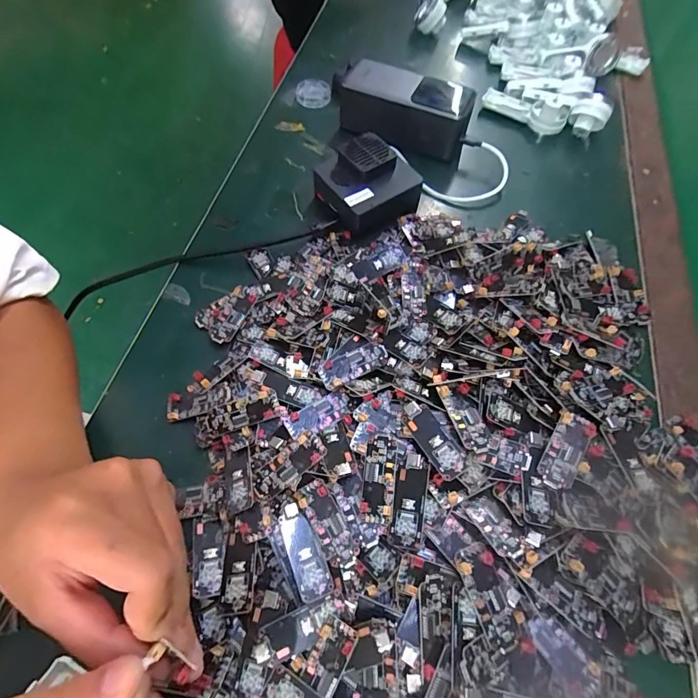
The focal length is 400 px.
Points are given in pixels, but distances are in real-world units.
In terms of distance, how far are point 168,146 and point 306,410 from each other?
1859 mm

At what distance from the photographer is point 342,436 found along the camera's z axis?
10.22 inches

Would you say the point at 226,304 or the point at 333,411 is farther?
the point at 226,304

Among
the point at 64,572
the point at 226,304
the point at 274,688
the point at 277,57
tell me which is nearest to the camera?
the point at 64,572

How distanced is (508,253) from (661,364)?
0.478 feet

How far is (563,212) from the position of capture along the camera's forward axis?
1.345ft

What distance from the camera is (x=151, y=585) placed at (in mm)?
150

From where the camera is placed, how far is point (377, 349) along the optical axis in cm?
28.8

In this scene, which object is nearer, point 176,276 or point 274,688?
point 274,688

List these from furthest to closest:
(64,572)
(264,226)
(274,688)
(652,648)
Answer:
(264,226)
(652,648)
(274,688)
(64,572)

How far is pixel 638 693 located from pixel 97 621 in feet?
0.91

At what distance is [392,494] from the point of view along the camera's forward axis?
237mm

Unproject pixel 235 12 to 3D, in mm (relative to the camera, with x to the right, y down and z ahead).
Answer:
(-635, -1878, 2244)

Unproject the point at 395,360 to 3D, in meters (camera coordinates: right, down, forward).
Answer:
(0.034, 0.008, 0.289)

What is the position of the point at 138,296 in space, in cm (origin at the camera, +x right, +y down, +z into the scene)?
(-58.0, -14.4, 110.9)

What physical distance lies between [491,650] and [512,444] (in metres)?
0.11

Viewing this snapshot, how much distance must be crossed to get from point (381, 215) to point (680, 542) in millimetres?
306

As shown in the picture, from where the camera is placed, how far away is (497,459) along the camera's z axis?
23.5 cm

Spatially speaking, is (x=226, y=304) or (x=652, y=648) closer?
(x=652, y=648)

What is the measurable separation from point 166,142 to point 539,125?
1736mm

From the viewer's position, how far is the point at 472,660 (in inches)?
7.90

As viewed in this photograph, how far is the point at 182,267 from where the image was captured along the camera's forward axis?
13.72 inches

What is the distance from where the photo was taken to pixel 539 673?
0.22m
